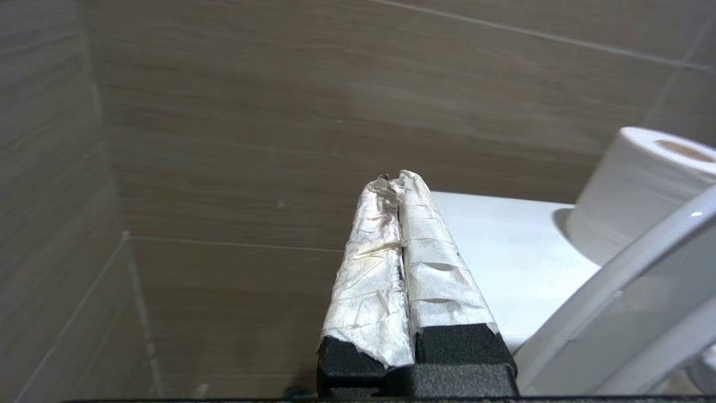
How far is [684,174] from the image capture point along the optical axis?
25.1cm

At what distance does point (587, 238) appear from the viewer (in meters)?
0.310

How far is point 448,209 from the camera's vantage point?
372 millimetres

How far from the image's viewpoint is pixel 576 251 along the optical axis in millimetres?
315
